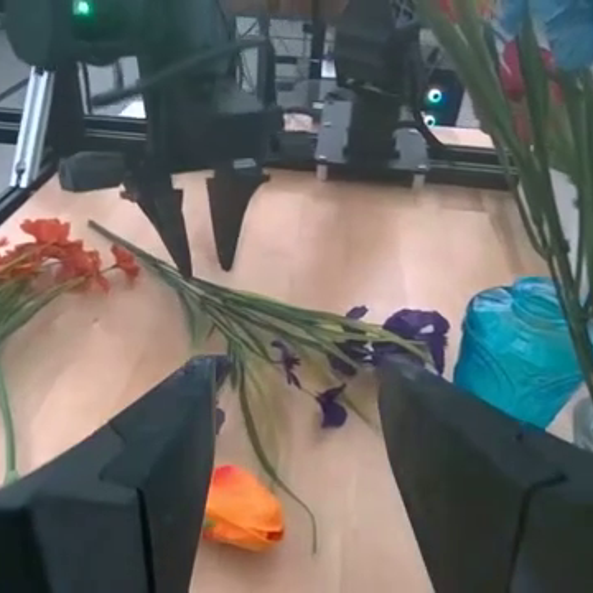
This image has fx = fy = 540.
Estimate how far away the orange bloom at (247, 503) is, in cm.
23.5
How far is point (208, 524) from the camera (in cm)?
24.6
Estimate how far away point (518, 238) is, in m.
0.505
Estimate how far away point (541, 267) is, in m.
0.468
